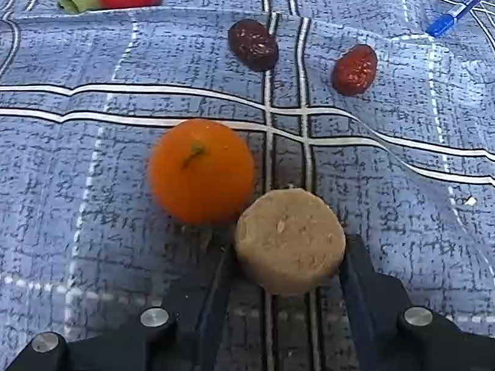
Q1. If you faced the camera, which of your ears, right or left, would be nearer to the date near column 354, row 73?
A1. left

Q2. Is the date's pixel x-coordinate less than half the image width?
A2. no

